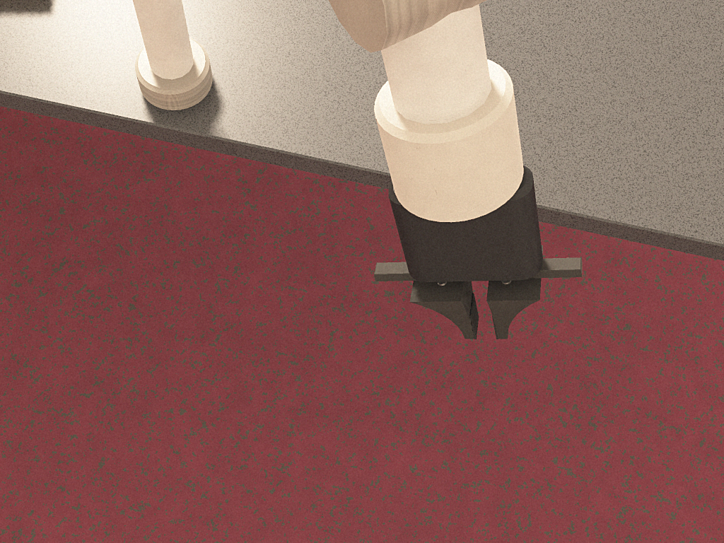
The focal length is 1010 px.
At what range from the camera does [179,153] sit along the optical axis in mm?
1973

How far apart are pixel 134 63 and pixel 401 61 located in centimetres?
71.7

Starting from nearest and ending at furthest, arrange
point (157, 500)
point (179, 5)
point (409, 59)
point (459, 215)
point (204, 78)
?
1. point (409, 59)
2. point (459, 215)
3. point (179, 5)
4. point (204, 78)
5. point (157, 500)

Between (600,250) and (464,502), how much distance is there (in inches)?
21.66

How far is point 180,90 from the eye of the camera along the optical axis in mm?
1023

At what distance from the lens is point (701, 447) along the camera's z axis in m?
1.73

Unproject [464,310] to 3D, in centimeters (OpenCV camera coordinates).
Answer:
(5.5, 2.1, 54.6)

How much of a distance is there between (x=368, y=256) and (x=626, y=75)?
0.86 meters

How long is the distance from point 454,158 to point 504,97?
35 mm

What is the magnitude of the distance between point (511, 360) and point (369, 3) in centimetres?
145.7

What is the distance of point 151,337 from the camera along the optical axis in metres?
1.80

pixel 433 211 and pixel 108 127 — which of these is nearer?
pixel 433 211

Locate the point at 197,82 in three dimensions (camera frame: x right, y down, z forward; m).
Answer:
(-0.167, -0.192, 1.029)

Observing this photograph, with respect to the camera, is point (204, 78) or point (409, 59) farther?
point (204, 78)

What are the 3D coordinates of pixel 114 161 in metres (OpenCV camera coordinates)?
(-0.479, -0.213, 1.961)

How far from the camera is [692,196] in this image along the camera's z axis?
1.02m

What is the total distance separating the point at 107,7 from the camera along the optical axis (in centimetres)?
111.0

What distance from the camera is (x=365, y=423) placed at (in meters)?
1.74

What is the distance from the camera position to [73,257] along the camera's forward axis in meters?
1.87

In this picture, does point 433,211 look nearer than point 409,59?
No

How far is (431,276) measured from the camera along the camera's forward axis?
20.90 inches

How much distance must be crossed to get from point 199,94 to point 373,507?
87.3 centimetres

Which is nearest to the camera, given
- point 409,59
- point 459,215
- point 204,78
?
point 409,59
